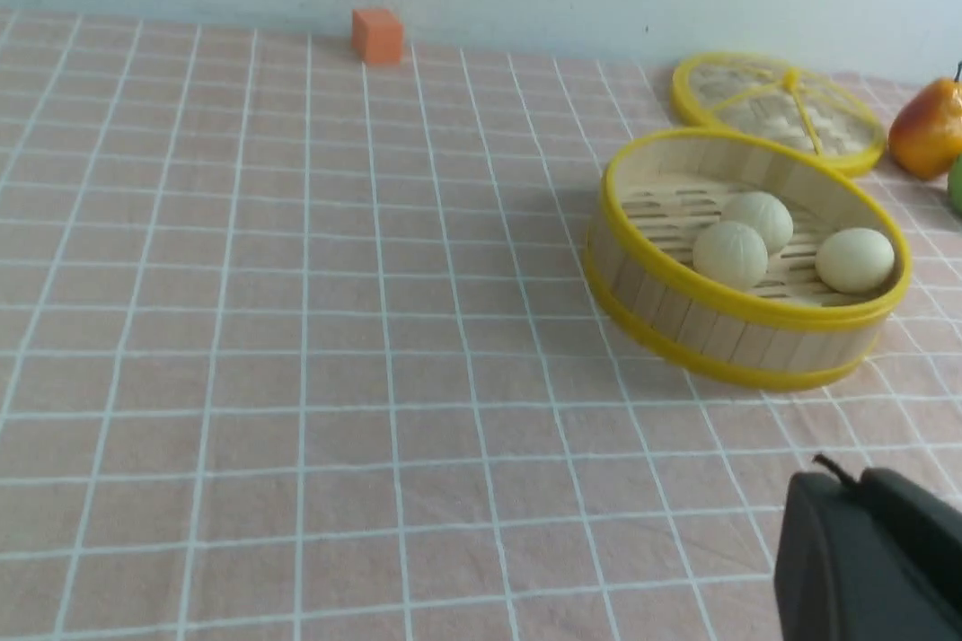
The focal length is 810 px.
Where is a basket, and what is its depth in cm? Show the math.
Location: (781, 337)
Edge pixels: (601, 210), (890, 312)
Apparent span = sqrt((890 - 601)**2 + (312 - 210)**2) = 306 px
Real span ~ 19.5 cm
Depth = focal length * real span / apparent span = 810 * 19.5 / 306 = 51.6 cm
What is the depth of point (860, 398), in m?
0.558
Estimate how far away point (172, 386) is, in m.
0.439
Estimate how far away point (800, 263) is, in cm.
58.0
